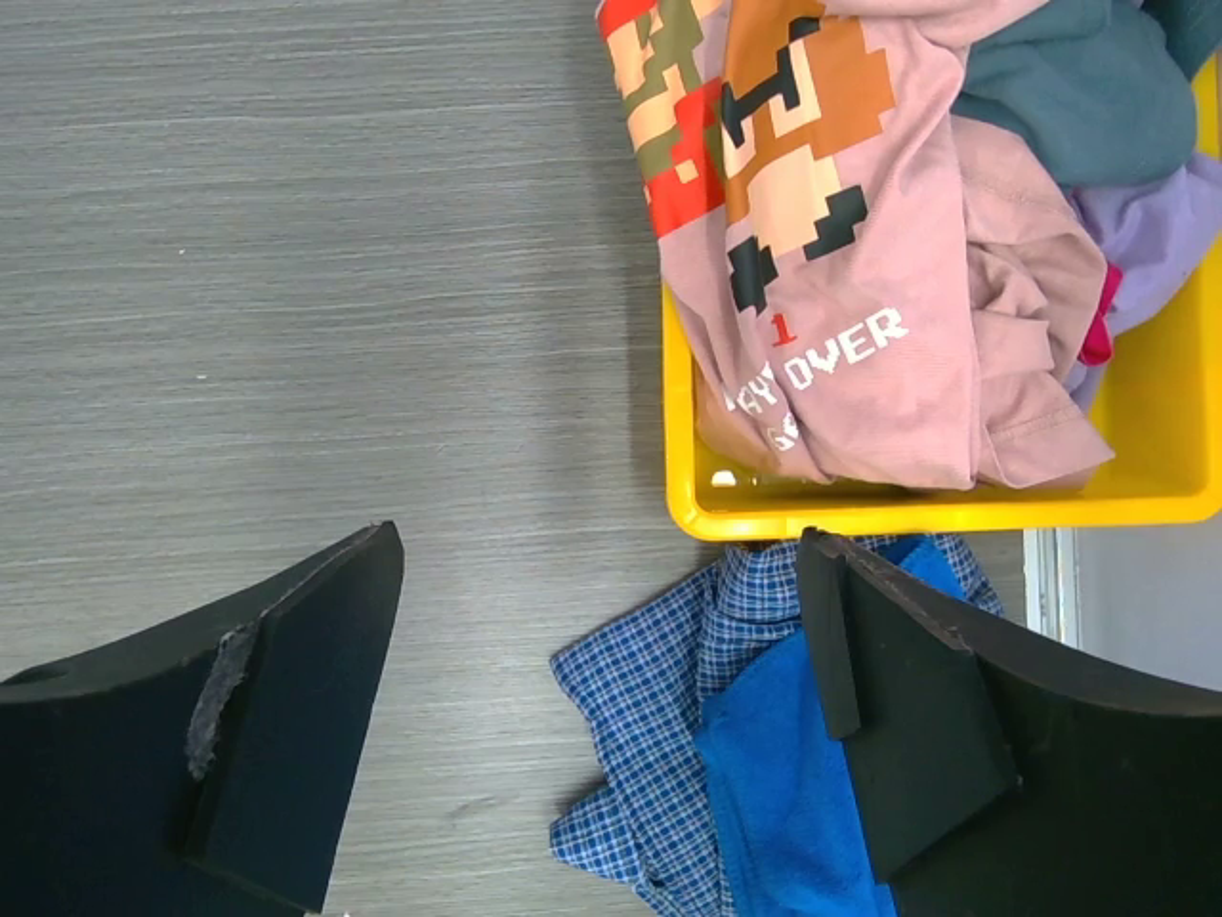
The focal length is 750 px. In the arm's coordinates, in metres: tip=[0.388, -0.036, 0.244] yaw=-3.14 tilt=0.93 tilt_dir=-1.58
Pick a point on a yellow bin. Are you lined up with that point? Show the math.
Yellow bin: pixel (1156, 411)
Going straight down, the gripper lands at: (598, 520)
Offset right in the picture: about 0.262 m
Offset up in the picture: about 0.054 m
Picture right, in the arm's axes = (cos(yaw), sin(yaw)) = (cos(-3.14), sin(-3.14)) = (-1.000, -0.002)
Picture up, in the arm's axes = (-sin(yaw), cos(yaw)) = (0.002, -1.000)
Move = offset right * picture right + offset up * picture up = 0.262 * (-1.000, -0.002) + 0.054 * (0.002, -1.000) = (-0.262, -0.055) m
New position = tip + move = (0.388, -0.036) + (-0.262, -0.055) = (0.126, -0.091) m
Distance to move = sqrt((-0.262)^2 + (-0.055)^2) = 0.268 m
Lined up (within 0.02 m)? 0.268 >= 0.02, so no
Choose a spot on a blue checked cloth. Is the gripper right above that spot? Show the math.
Blue checked cloth: pixel (638, 677)
Going straight down, the gripper lands at: (598, 520)
Offset right in the picture: about 0.020 m
Offset up in the picture: about -0.075 m
Picture right, in the arm's axes = (cos(yaw), sin(yaw)) = (cos(-3.14), sin(-3.14)) = (-1.000, -0.002)
Picture up, in the arm's axes = (-sin(yaw), cos(yaw)) = (0.002, -1.000)
Move = offset right * picture right + offset up * picture up = 0.020 * (-1.000, -0.002) + (-0.075) * (0.002, -1.000) = (-0.020, 0.075) m
New position = tip + move = (0.388, -0.036) + (-0.020, 0.075) = (0.368, 0.039) m
Distance to move = sqrt((-0.020)^2 + 0.075^2) = 0.078 m
Lined up (within 0.02 m)? 0.078 >= 0.02, so no
